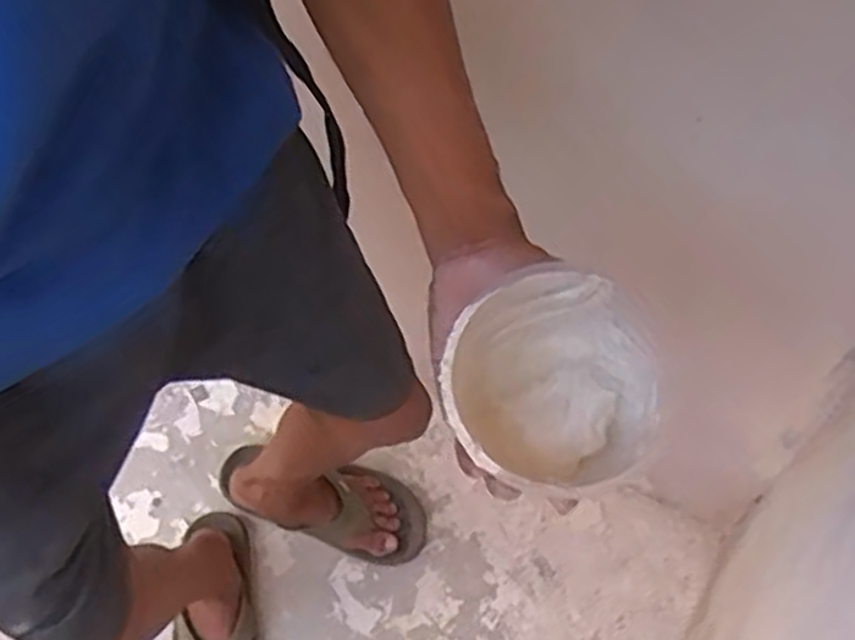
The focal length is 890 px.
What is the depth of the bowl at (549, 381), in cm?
43.1
